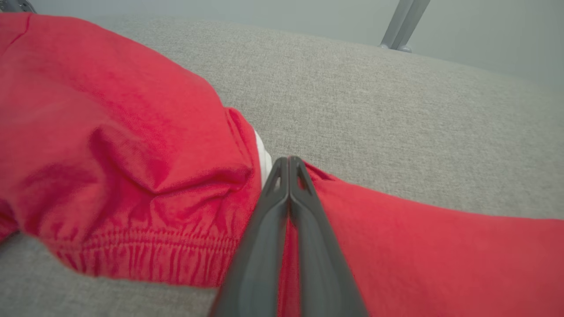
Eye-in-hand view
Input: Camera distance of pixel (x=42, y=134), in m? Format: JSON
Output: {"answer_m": 0.060}
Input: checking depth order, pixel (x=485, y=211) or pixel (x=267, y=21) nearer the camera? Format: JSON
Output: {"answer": "pixel (x=485, y=211)"}
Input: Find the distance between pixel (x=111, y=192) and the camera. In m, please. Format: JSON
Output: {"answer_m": 0.073}
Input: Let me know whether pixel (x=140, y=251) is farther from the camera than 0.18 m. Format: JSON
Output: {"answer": false}
